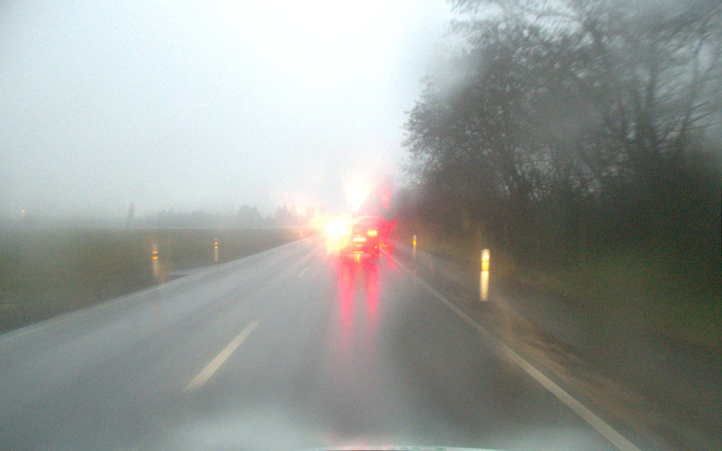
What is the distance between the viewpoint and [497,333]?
849 centimetres

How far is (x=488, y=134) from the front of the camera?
25191 millimetres

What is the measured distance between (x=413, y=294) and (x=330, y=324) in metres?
17.9

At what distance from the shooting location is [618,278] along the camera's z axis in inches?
686

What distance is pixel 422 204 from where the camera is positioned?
60.0 metres

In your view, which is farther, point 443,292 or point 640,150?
point 640,150

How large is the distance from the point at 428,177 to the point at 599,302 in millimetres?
21542

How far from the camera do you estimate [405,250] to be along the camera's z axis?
27007mm

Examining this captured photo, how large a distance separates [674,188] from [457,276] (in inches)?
279

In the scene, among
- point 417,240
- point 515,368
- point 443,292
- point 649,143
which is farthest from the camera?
point 417,240

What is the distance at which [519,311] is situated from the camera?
11.1m

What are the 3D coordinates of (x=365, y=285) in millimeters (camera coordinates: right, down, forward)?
(-48, 2532, 25435)

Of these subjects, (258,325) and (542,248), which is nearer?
(258,325)

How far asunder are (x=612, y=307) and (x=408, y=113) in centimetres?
2135

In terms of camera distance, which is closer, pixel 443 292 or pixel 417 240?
pixel 443 292

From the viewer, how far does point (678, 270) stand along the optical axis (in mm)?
13674

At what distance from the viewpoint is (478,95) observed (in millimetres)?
24824

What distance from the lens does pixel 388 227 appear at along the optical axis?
1009 inches

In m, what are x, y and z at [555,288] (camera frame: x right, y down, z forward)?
(5.15, 1.74, 16.54)

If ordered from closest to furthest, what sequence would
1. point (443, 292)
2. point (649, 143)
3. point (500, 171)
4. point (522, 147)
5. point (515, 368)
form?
1. point (515, 368)
2. point (443, 292)
3. point (649, 143)
4. point (522, 147)
5. point (500, 171)

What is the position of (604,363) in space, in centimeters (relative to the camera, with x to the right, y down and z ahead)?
(288, 163, 736)

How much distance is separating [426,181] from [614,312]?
22.8 m

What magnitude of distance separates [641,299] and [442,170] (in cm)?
1728
